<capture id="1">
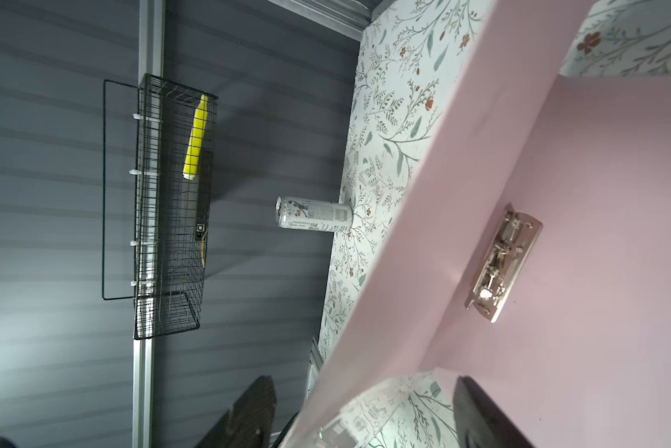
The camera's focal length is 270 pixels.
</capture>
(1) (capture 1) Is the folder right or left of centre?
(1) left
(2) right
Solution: 2
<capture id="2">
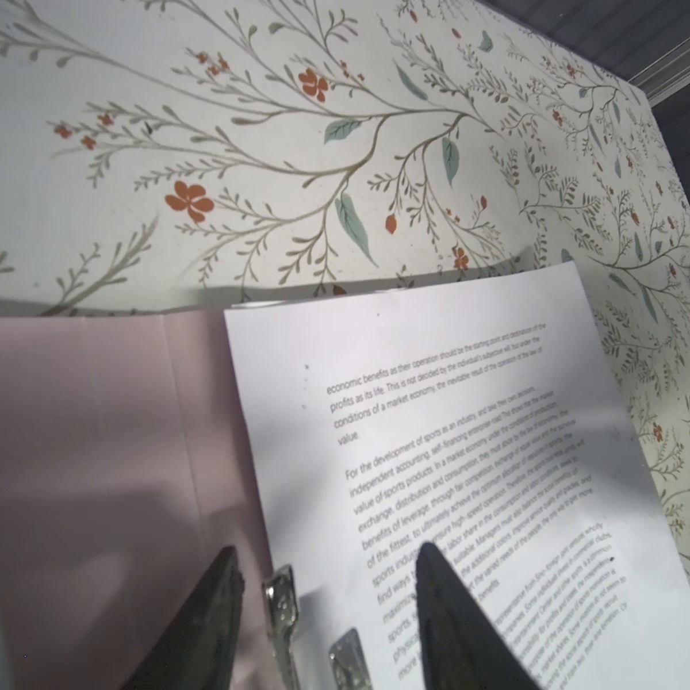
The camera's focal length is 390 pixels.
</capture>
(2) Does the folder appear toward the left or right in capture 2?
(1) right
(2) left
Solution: 2
